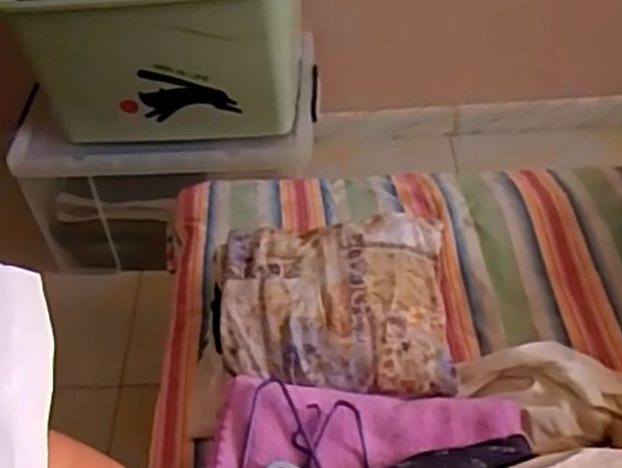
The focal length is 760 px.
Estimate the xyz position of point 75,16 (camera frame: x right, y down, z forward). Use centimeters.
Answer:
(-42.4, -39.3, 133.5)

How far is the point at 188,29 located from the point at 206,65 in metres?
0.086

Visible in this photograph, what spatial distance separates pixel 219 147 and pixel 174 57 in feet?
0.745

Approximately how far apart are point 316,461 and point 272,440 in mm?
54

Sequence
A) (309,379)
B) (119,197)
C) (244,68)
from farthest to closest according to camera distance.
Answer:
(119,197)
(244,68)
(309,379)

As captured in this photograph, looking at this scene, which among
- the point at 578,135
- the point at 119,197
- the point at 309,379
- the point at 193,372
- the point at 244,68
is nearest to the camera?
the point at 309,379

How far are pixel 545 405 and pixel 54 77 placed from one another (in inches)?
43.61

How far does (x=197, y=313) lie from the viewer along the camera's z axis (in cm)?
105.0

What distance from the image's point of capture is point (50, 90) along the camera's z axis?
1.511 metres

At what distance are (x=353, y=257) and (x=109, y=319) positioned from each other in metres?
1.035

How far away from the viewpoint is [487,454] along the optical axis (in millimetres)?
764

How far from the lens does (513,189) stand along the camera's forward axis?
1.213 metres

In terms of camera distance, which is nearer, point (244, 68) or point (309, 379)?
point (309, 379)

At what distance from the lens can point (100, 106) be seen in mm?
1503

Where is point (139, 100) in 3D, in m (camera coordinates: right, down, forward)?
(-0.344, -0.267, 1.496)

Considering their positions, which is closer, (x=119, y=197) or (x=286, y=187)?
(x=286, y=187)

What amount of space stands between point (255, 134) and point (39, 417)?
1225mm

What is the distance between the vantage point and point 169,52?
139.1 cm

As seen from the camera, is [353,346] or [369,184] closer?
[353,346]

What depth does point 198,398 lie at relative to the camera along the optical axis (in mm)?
938

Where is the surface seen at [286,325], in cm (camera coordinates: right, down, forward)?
(-3.0, 10.8, 90.2)

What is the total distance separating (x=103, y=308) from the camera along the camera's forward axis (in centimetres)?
179.7

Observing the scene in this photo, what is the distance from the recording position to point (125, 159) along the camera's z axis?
1541 millimetres
